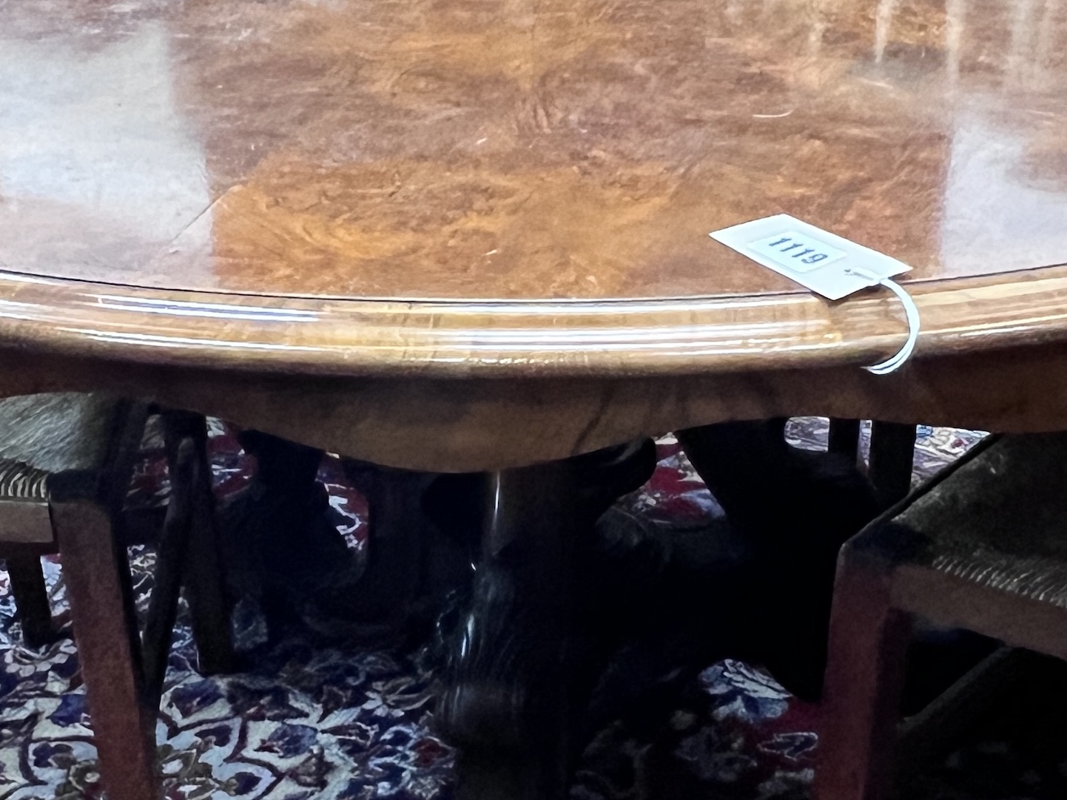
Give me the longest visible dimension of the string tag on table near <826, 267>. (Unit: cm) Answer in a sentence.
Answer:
The estimate for the length of the string tag on table near <826, 267> is 10.4 cm.
